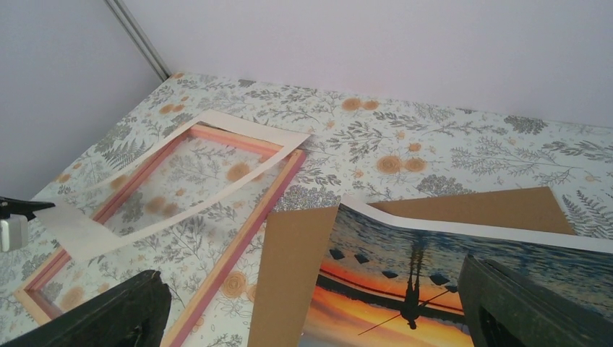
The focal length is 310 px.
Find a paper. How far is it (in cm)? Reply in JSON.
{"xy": [86, 238], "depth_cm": 45.5}
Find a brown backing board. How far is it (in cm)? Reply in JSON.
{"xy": [522, 209], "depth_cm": 40.8}
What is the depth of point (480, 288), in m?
0.084
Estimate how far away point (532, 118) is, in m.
0.498
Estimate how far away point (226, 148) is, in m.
0.648
